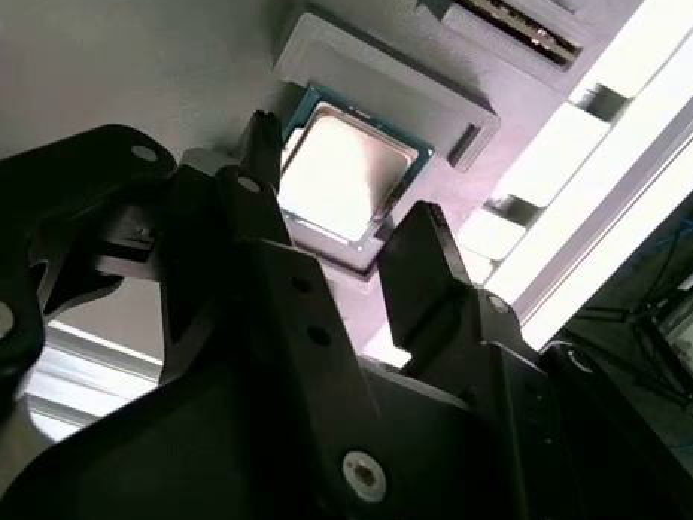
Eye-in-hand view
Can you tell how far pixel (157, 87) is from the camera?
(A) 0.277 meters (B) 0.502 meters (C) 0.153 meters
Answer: C
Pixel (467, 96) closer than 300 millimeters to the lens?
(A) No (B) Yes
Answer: B
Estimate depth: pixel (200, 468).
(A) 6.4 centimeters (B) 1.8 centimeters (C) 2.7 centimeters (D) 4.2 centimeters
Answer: A
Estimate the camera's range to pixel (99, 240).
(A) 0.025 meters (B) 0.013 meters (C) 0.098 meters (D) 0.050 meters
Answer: C
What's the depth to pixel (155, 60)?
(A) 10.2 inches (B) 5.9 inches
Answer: B
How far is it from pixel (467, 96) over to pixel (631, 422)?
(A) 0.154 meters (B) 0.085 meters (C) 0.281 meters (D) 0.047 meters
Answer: B
